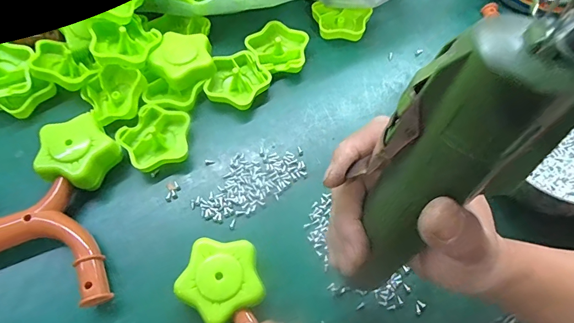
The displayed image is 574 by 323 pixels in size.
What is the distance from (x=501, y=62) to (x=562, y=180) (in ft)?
0.900

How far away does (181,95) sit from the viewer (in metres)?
0.399

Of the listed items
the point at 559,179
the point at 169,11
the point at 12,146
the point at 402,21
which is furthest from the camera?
the point at 402,21

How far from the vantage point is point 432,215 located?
5.89 inches

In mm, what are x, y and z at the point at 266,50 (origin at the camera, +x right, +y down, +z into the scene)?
(-23, -125, 427)

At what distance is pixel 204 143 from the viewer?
38.0cm

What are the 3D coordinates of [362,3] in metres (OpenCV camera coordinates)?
(0.087, -0.183, 0.440)

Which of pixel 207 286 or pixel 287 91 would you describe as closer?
pixel 207 286

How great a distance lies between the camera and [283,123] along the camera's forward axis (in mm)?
397

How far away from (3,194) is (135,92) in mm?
148

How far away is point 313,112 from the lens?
0.403 m

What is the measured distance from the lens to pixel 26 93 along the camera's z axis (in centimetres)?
37.1

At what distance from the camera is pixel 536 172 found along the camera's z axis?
0.331 m

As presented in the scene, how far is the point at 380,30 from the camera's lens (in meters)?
0.454

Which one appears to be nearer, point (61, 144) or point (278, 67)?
point (61, 144)

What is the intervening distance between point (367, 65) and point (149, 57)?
0.236 m

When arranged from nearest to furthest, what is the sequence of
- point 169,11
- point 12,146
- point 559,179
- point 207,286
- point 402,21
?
point 207,286 < point 559,179 < point 12,146 < point 169,11 < point 402,21

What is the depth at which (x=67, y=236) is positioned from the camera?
307 millimetres

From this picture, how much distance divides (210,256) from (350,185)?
138 millimetres

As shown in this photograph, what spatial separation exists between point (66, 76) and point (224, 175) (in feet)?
0.636

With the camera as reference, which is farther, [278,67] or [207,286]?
[278,67]

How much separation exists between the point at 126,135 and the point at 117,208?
0.224ft

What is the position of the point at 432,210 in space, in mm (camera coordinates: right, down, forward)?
(57, 19, 150)
